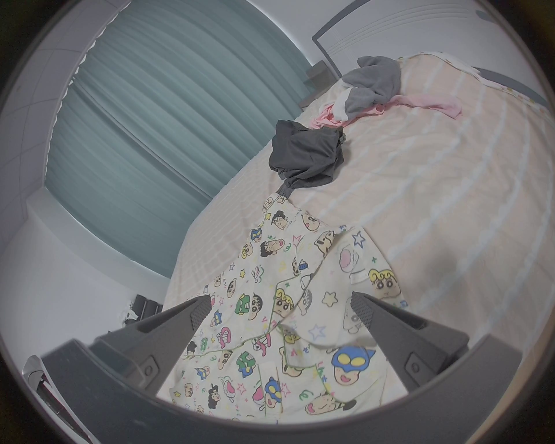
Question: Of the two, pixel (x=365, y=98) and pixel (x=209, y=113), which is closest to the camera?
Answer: pixel (x=365, y=98)

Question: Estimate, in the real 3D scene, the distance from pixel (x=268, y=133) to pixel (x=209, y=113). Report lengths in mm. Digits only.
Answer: 592

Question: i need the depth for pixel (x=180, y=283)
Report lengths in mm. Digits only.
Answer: 698

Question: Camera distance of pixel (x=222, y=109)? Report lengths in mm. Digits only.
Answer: 1106

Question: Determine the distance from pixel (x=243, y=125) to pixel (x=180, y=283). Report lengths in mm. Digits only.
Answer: 1370

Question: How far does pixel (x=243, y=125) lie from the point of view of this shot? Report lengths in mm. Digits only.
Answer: 1240

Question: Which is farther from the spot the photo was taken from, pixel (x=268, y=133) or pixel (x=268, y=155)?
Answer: pixel (x=268, y=133)

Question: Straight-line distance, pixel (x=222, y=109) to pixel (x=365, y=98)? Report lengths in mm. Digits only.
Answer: 1258

